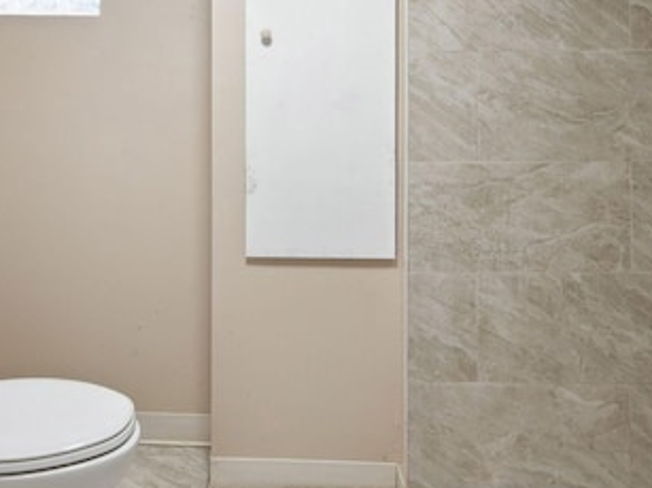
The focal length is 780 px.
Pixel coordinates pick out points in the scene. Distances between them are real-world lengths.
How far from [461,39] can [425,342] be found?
35.4 inches

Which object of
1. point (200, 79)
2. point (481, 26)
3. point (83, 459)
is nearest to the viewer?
point (83, 459)

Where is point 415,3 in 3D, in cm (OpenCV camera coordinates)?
(26, -71, 229)

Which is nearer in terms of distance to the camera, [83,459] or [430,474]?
[83,459]

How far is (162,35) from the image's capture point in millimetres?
2715

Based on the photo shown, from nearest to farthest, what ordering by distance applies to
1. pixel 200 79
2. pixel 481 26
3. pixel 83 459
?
pixel 83 459
pixel 481 26
pixel 200 79

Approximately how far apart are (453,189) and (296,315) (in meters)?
0.63

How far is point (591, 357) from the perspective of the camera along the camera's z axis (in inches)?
95.4

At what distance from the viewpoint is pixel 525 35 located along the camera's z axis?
2307 mm

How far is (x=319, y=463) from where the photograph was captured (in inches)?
102

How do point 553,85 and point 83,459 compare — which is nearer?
point 83,459

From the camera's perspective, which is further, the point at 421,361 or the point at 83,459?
the point at 421,361

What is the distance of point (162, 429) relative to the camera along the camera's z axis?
9.51ft

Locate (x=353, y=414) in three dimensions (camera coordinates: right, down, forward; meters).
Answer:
(0.08, 0.54, 2.57)

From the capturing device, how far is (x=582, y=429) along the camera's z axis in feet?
8.05

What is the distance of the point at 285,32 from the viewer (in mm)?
2390

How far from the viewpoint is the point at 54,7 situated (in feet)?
8.90

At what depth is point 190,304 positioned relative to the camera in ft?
9.34

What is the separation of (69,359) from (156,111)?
3.17 feet

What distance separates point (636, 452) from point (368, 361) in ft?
2.64

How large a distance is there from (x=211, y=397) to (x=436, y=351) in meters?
0.82

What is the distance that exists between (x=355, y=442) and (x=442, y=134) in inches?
39.8

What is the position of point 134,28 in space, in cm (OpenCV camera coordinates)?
(-69, -77, 271)
